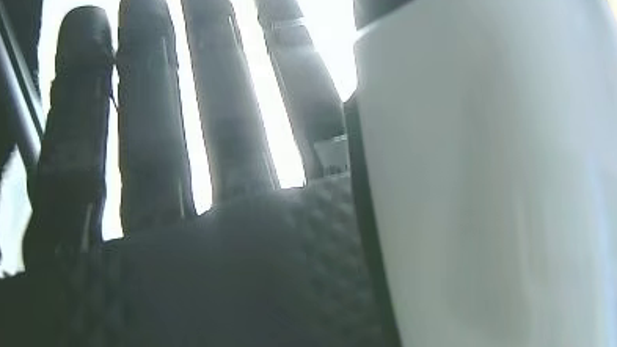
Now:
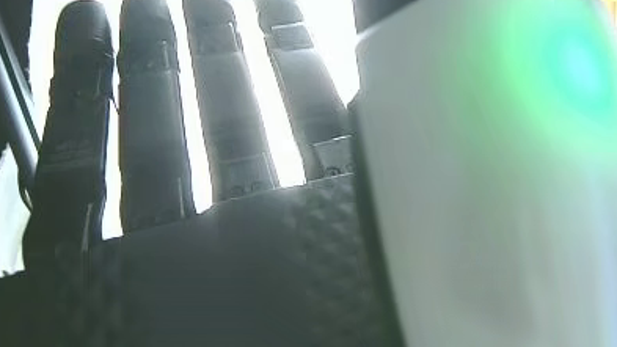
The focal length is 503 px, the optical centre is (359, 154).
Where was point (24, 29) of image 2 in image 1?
[33, 31]
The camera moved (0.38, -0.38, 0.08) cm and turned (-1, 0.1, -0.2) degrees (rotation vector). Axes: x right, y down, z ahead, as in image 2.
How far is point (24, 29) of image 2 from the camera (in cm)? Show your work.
Same point in image 1: (33, 31)
Lens distortion: too large to triangulate
Depth by eye ≈ 30.2 cm
